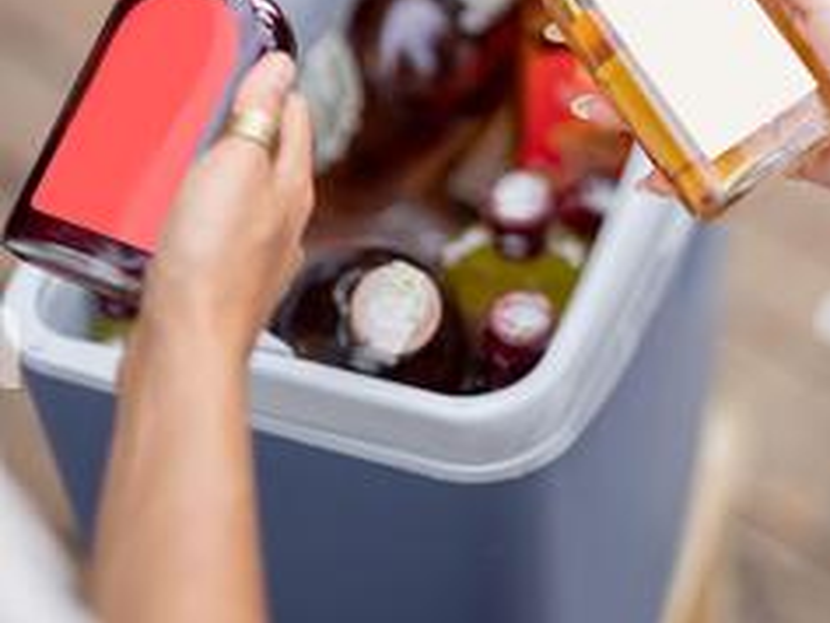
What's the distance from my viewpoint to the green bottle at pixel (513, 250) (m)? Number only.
1.29
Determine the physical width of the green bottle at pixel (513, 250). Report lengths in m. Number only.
0.07
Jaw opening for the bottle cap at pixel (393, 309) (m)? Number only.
0.04
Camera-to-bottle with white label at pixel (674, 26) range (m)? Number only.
1.02
